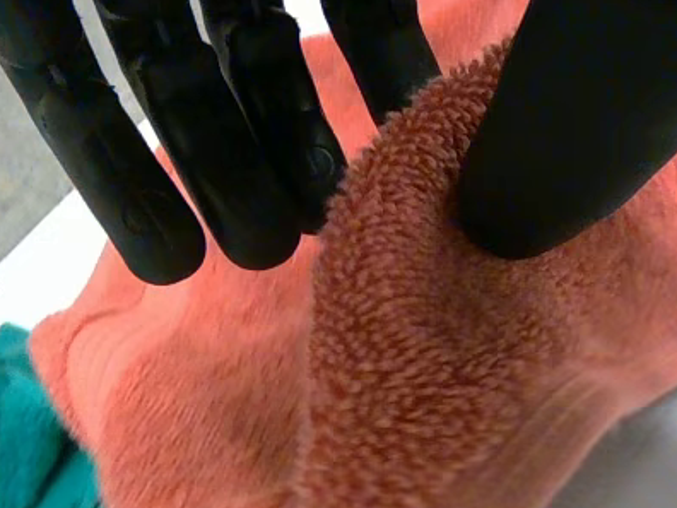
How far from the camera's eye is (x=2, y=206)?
547mm

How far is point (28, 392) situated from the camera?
0.737 ft

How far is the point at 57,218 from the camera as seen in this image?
1.741ft

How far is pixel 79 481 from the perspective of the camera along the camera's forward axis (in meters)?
0.206

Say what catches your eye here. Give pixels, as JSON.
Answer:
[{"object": "towel", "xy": [419, 407]}]

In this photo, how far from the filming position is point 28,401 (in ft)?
0.729

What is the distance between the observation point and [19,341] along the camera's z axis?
323 mm

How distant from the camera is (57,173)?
56.6 cm

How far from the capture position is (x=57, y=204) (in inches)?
22.39
